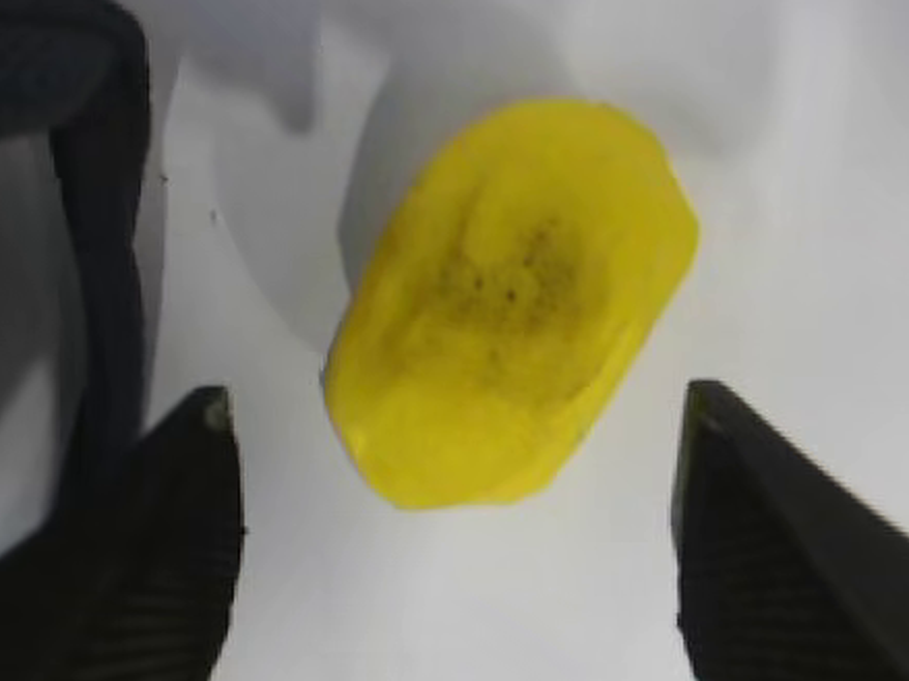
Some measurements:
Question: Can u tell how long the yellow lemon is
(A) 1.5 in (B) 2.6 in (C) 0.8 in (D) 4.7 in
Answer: B

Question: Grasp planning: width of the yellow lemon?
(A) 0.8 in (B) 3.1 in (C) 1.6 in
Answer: C

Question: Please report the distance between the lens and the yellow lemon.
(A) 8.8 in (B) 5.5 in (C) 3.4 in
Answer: B

